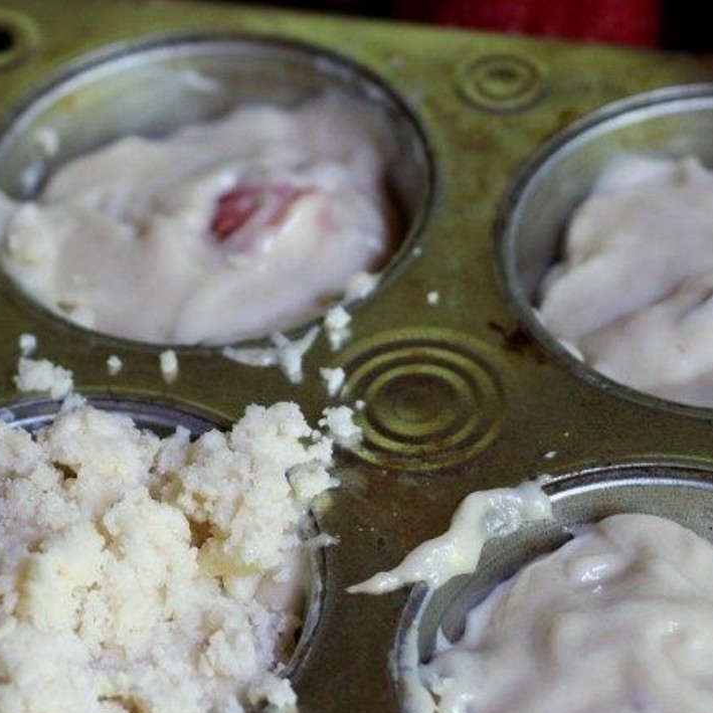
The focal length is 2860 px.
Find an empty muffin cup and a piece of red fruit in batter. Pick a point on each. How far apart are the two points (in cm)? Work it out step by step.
Empty muffin cup: at (204, 190), depth ≈ 44.2 cm
Piece of red fruit in batter: at (252, 208), depth ≈ 43.8 cm
Gap in the image plane ≈ 0.8 cm
Depth gap = 44.2 − 43.8 = 0.4 cm
Distance = √(gap in the image plane² + depth gap²) = √(0.8² + 0.4²) = 0.9 cm
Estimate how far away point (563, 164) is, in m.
0.43
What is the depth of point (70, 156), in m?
0.46
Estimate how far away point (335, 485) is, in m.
0.39
